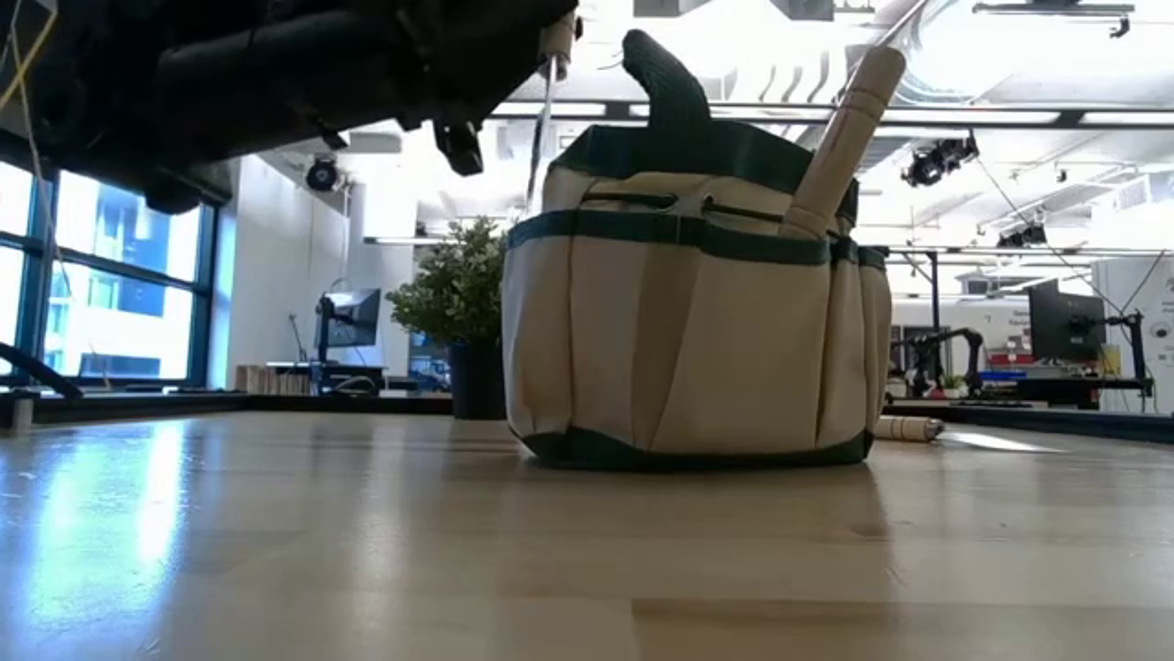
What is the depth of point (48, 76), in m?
0.293
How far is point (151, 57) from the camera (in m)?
0.307
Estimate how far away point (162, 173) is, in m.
0.322
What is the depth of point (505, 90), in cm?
32.0
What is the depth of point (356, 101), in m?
0.295
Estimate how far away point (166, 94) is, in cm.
28.6
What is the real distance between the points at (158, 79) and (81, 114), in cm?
4.0
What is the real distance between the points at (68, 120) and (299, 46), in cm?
11.8
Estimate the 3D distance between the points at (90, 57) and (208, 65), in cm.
6.0
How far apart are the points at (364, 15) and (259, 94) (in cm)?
8.3
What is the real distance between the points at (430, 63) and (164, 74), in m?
0.124
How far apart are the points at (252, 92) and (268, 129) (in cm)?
1.9
